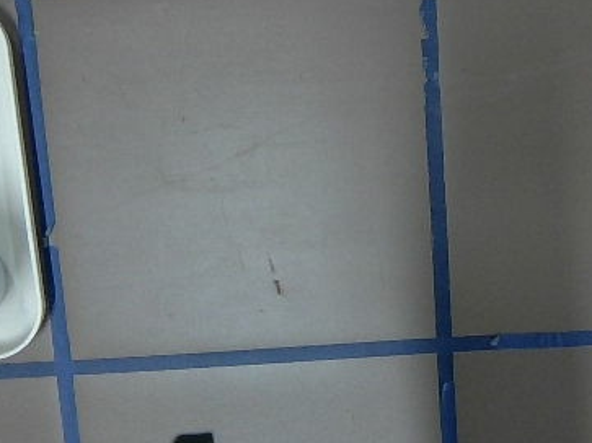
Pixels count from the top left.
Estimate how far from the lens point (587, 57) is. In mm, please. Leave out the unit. 436
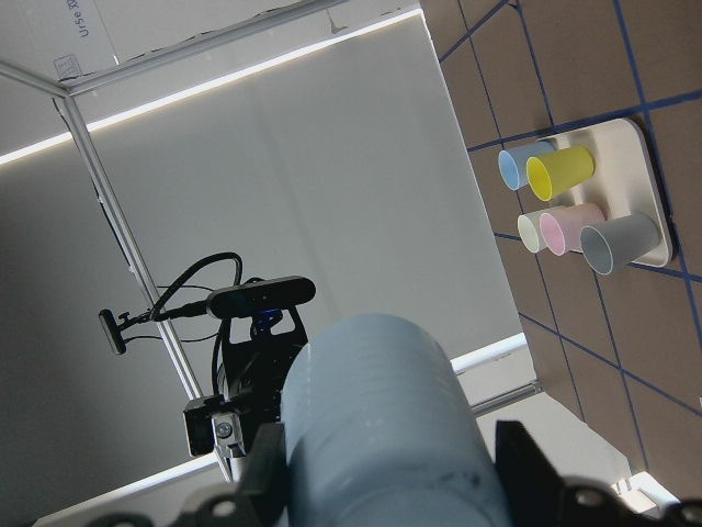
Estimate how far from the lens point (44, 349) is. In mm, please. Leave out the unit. 2371
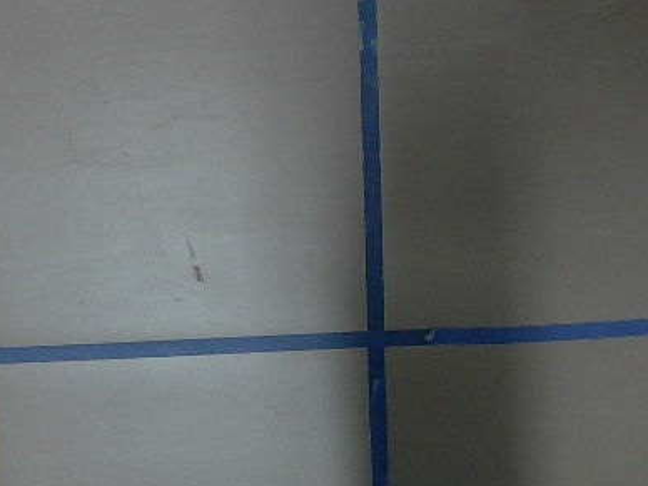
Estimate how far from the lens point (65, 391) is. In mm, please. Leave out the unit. 462
